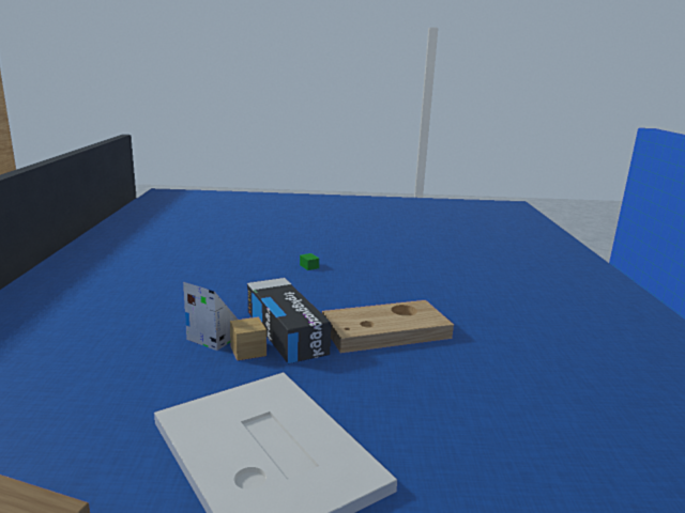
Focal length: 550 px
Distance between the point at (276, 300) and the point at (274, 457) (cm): 21.2cm
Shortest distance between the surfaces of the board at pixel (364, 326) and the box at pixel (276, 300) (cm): 1.2cm
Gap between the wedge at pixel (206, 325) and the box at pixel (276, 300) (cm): 1.4cm
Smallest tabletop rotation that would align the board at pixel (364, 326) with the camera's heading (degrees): 70 degrees
